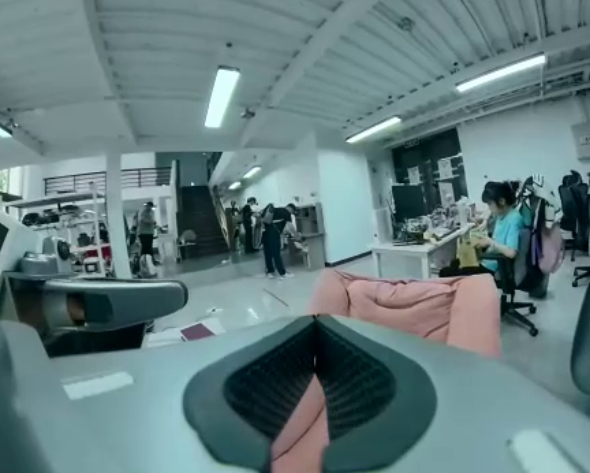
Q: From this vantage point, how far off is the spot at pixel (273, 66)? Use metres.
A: approx. 1.97 m
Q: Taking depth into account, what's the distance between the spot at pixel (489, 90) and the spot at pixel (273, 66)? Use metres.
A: approx. 3.37 m
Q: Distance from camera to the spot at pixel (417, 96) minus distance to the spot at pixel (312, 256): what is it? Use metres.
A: approx. -1.45 m
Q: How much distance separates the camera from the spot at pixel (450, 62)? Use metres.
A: approx. 1.70 m
